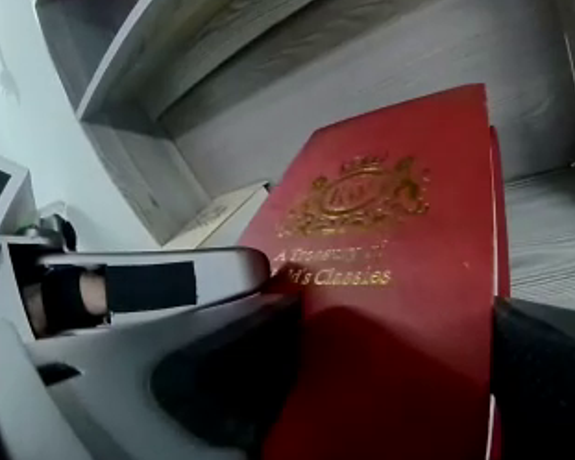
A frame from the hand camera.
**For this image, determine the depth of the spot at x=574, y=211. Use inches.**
6.3 in

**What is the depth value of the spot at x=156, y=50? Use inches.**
12.2 in

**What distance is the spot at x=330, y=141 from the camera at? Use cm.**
16.5 cm

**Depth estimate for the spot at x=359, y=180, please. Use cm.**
13.1 cm

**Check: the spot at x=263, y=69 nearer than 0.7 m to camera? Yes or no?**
yes

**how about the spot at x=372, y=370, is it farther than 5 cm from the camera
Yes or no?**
yes

